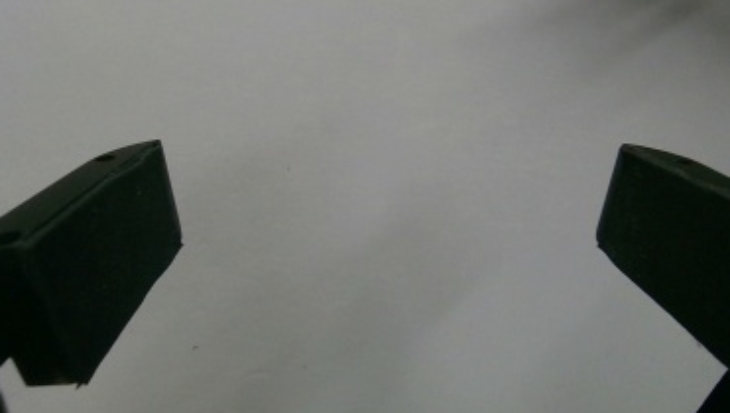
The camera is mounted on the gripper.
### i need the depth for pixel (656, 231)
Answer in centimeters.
7.7

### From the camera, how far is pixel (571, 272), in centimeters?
18.5

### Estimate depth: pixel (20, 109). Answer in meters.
0.199

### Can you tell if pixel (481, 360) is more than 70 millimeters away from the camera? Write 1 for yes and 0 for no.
1

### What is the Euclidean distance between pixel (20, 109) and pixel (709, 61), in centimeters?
39.4

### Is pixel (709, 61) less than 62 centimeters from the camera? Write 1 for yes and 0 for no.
1

